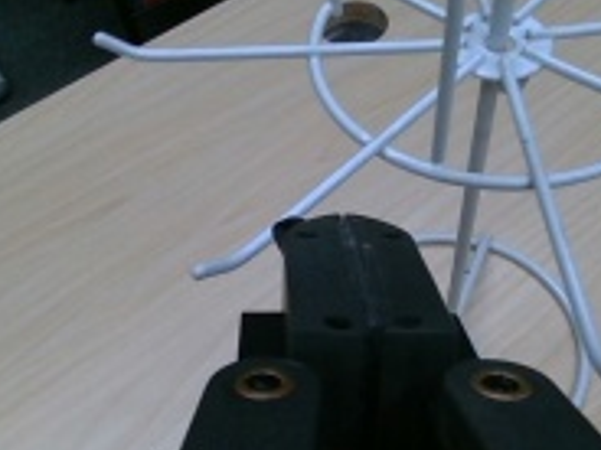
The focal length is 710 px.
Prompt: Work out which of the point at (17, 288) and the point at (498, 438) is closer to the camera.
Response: point at (498, 438)

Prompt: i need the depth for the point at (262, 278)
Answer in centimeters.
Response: 39.7

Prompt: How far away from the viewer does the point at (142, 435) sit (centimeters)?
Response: 34.8

